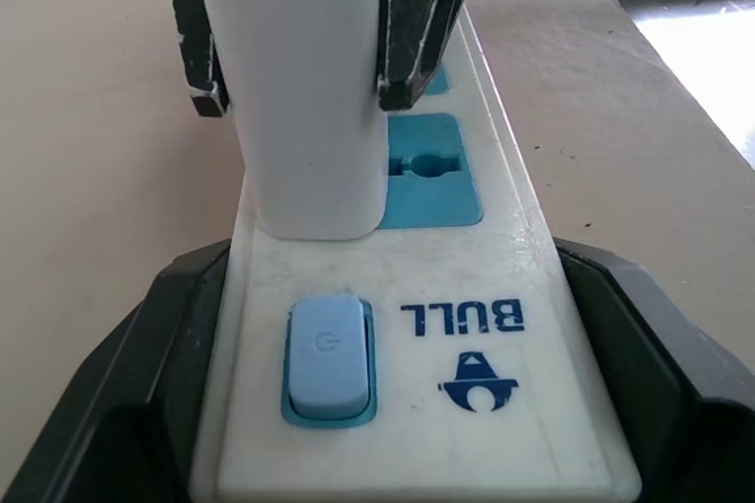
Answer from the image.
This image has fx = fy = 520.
Operator: The pale blue switch — how long is it? Report lengths in cm. Say it as you would aloud.
Robot: Two centimetres
Operator: For my lab report, what is the width of the pale blue switch? Report lengths in cm. Say it as you would aloud.
Robot: One centimetre
Operator: Give me the depth of the pale blue switch. Report lengths in cm. Say it as you would aloud.
Robot: Eight centimetres
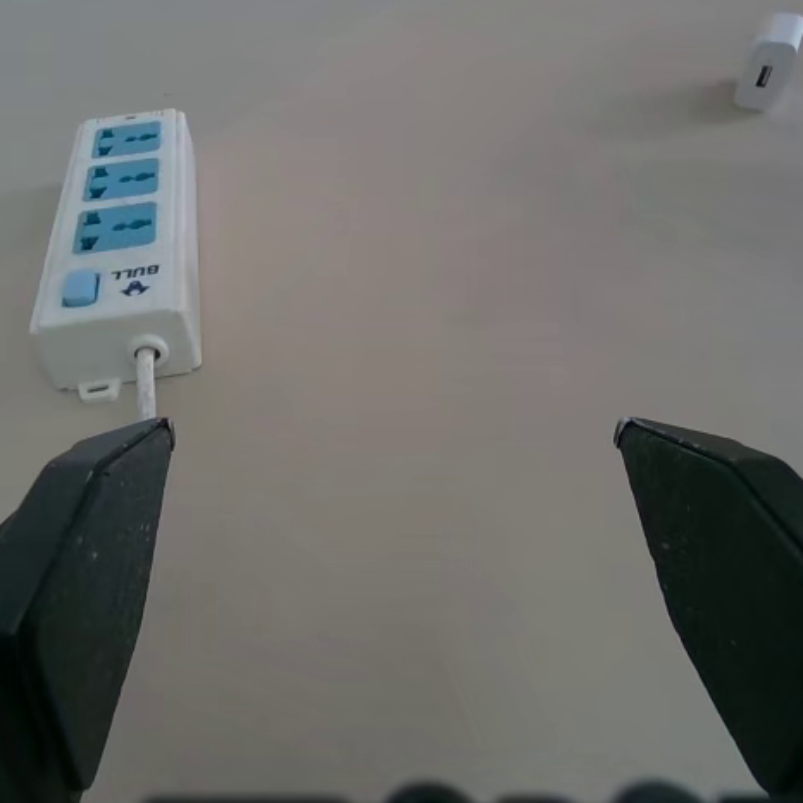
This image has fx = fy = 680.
Operator: The white charger at (774, 49) — how long is it? Report lengths in cm. Say it as you would aloud.
Robot: Five centimetres
Operator: For my lab report, what is the width of the white charger at (774, 49)? Report lengths in cm. Say it as you would aloud.
Robot: Two centimetres
Operator: Give me the depth of the power strip. Report lengths in cm. Say it as you would aloud.
Robot: Twenty-four centimetres
